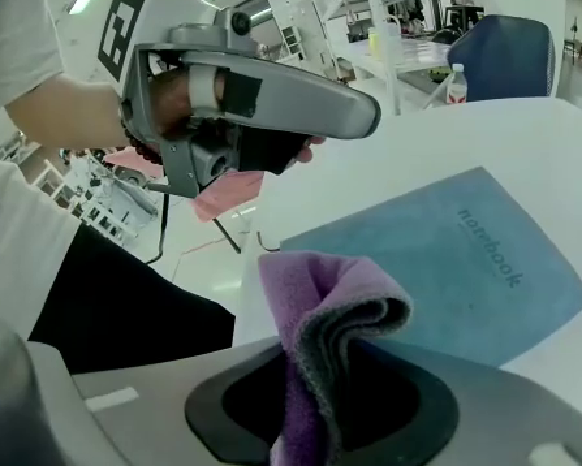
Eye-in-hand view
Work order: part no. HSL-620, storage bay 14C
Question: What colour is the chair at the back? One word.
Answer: Blue

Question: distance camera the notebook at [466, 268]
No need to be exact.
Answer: 10 centimetres

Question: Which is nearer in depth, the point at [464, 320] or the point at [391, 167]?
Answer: the point at [464, 320]

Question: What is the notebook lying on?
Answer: A white table

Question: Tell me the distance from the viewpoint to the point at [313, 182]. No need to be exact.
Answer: 24 centimetres

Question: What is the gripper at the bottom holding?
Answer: A folded purple cloth

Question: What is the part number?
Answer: The part number is HSL-620.

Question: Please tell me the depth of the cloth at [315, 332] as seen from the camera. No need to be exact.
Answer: 8 centimetres

